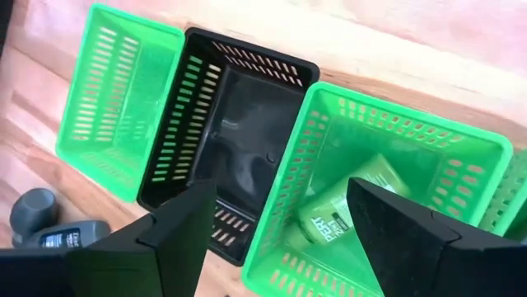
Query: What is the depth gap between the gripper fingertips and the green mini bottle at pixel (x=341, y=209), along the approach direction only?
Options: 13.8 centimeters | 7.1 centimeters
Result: 7.1 centimeters
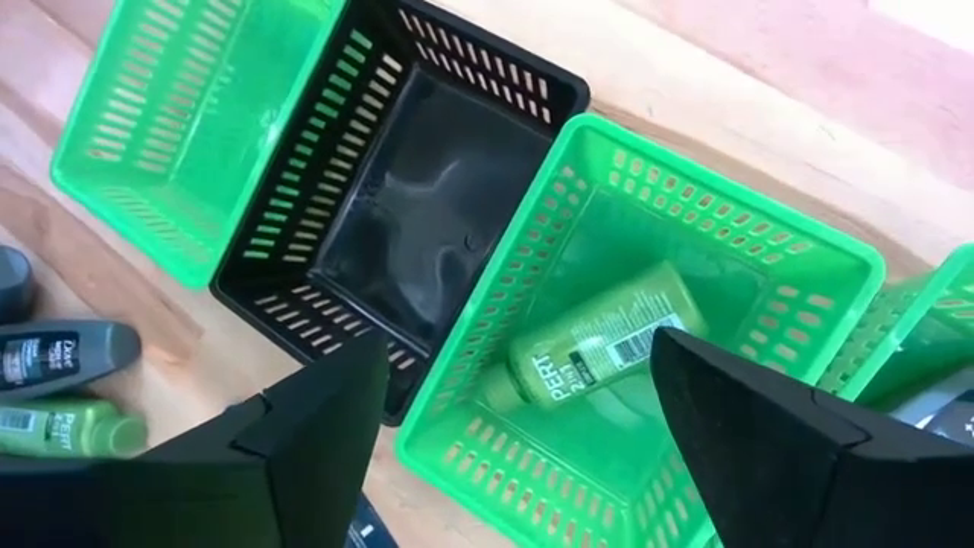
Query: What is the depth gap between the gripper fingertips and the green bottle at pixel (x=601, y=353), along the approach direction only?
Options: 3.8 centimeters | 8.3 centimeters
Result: 8.3 centimeters
